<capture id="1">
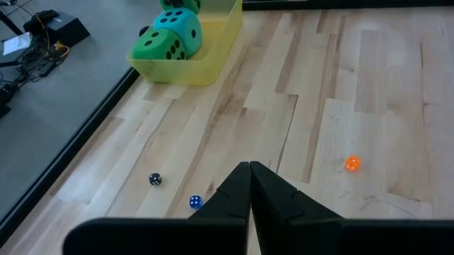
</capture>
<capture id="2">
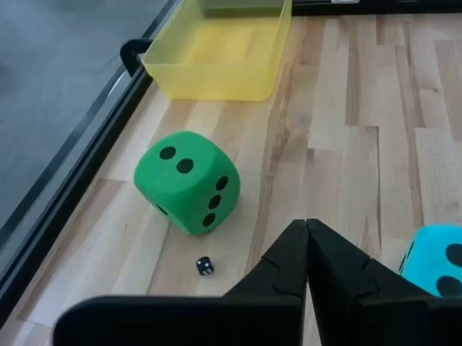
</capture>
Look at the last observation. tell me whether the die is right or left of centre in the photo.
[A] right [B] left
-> [A] right
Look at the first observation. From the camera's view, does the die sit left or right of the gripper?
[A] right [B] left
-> [B] left
